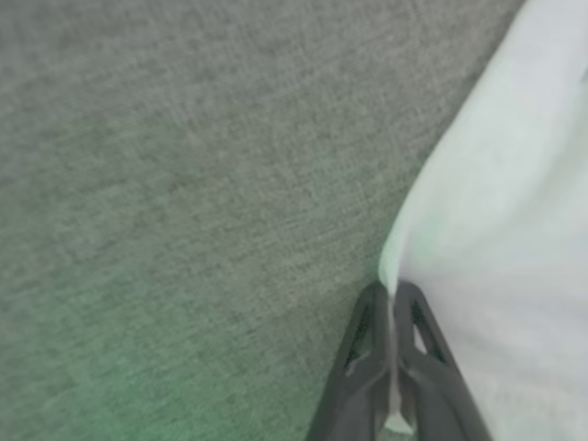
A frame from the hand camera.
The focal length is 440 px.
What's the camera's distance to pixel 30,171? Answer: roughly 9.4 cm
How far is it from pixel 96,246 over to pixel 371,33? Answer: roughly 6.8 cm
From the camera, how far is pixel 242,279? Answer: roughly 9.4 cm
How far off is pixel 242,279 from pixel 245,92? Answer: roughly 3.7 cm
please estimate depth for pixel 96,246 Answer: roughly 9.6 cm
Tell me how far into the scene pixel 131,164 sits, measured from the camera. Answer: roughly 9.3 cm
Tell me how far into the scene pixel 371,33 sits, measured from the camera. Answer: roughly 8.7 cm
Can you tell how far pixel 245,92 is from the camera? Answer: roughly 8.9 cm
